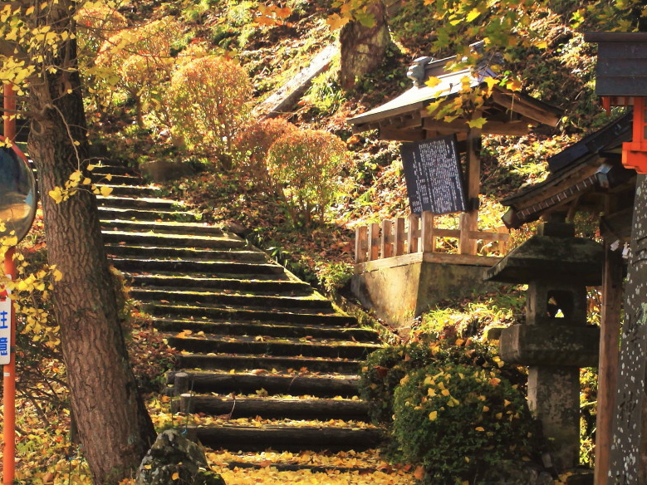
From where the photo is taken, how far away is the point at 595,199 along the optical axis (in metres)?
9.78

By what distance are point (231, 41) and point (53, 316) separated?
1516cm

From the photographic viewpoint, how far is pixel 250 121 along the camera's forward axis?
20647 mm

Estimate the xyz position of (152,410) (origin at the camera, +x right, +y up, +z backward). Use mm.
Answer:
(-1688, -1651, -12216)

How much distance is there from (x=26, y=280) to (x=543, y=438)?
15.1ft

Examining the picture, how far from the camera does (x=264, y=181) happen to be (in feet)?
63.6

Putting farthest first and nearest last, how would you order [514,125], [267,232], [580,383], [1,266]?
[267,232]
[514,125]
[580,383]
[1,266]

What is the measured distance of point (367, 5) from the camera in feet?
31.7

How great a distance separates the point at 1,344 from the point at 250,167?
996cm

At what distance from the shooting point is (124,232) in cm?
1713

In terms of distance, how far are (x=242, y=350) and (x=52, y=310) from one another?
273 centimetres

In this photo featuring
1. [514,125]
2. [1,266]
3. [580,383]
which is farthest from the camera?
[514,125]

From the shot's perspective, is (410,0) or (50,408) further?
(410,0)

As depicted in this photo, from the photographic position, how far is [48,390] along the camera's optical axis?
491 inches

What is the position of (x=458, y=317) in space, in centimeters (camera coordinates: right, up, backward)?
(150, -83, -1390)

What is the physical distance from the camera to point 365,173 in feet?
65.2

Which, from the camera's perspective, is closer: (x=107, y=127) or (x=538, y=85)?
(x=538, y=85)

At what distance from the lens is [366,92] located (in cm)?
2111

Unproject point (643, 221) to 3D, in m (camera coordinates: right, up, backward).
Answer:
(1.88, 0.13, -7.33)

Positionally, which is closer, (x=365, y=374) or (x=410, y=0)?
(x=365, y=374)

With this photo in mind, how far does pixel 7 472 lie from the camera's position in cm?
1065

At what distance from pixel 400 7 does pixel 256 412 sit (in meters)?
10.4

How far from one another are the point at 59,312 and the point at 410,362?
147 inches
